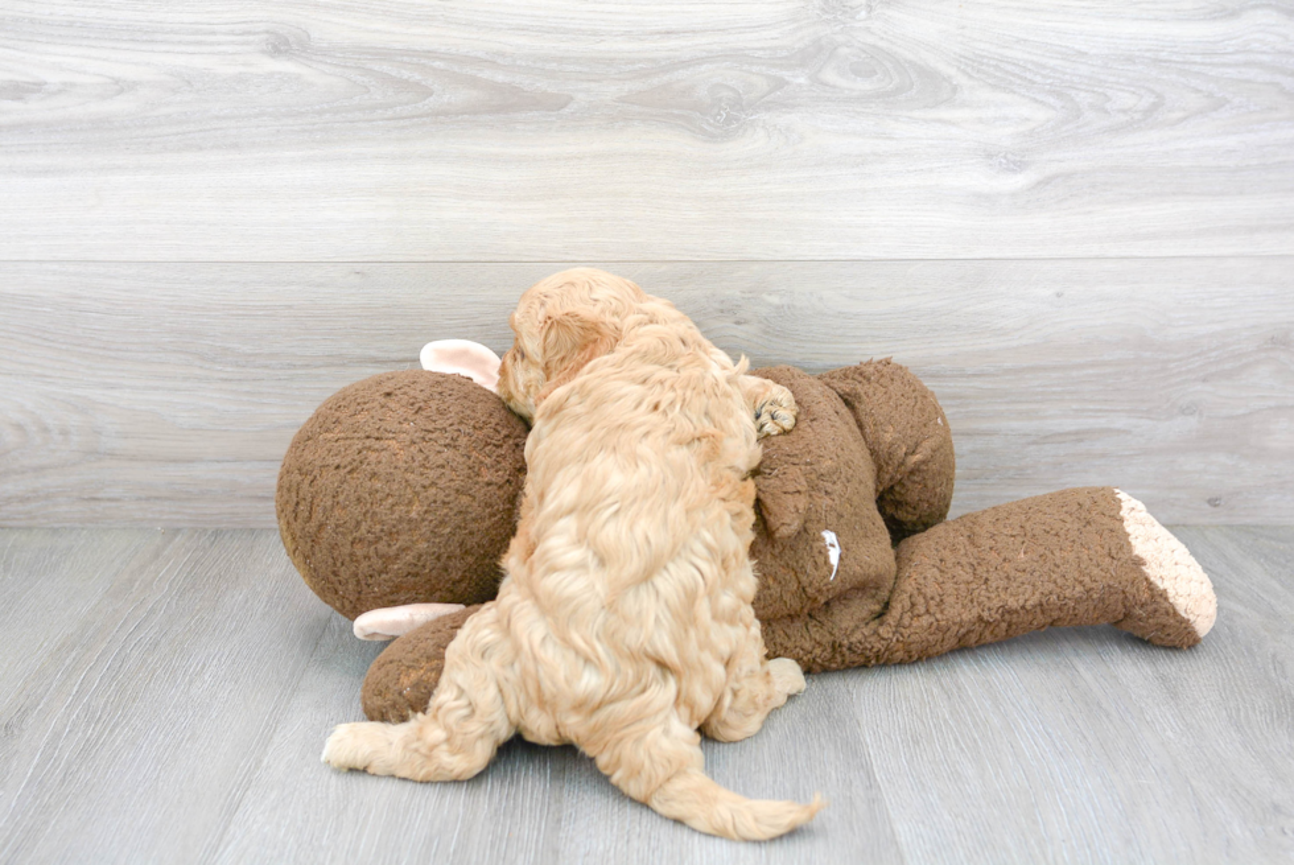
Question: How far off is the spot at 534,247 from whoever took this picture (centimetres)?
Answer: Approximately 87 cm.

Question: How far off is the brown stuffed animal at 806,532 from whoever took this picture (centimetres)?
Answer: Approximately 75 cm.

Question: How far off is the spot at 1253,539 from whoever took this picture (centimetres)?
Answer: Approximately 94 cm.

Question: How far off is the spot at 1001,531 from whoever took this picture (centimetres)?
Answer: Approximately 80 cm.

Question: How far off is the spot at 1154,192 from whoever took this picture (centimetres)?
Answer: Approximately 87 cm.

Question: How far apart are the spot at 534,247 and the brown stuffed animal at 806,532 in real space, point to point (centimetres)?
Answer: 27 cm

